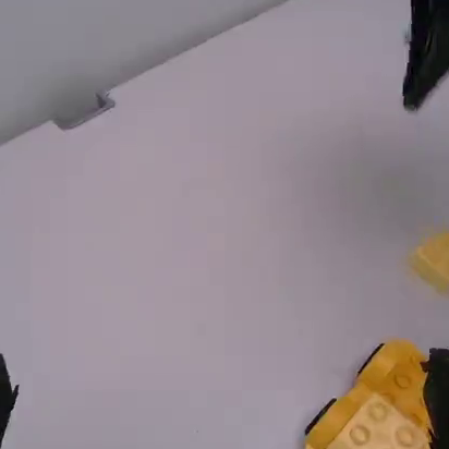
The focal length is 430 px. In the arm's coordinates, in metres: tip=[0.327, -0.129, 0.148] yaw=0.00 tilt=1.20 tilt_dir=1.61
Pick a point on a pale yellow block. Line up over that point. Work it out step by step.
Pale yellow block: pixel (371, 443)
Spot straight below the gripper: below the picture
Error right in the picture ≈ 0.063 m
Error up in the picture ≈ 0.022 m
Picture right, in the arm's axes = (cos(yaw), sin(yaw)) = (cos(0.00), sin(0.00)) = (1.000, 0.000)
Picture up, in the arm's axes = (-sin(yaw), cos(yaw)) = (0.000, 1.000)
Move = error right × picture right + error up × picture up = 0.063 × (1.000, 0.000) + 0.022 × (0.000, 1.000) = (0.063, 0.022) m
Goal = tip + move = (0.327, -0.129) + (0.063, 0.022) = (0.390, -0.107) m
Length of the move = √(0.063² + 0.022²) = 0.067 m
Already lined up (within 0.02 m)? 0.067 ≥ 0.02, so no
